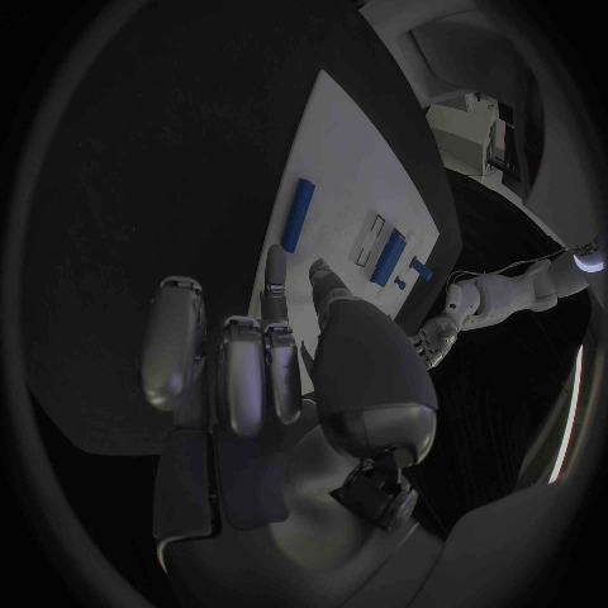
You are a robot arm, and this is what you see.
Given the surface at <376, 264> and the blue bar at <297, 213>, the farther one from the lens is the surface at <376, 264>.
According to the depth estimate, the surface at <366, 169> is 0.15 m from the camera.
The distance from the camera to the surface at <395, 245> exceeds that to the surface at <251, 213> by 0.07 m.
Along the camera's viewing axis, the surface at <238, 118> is 0.09 m out.
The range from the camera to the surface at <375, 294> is 0.28 m.
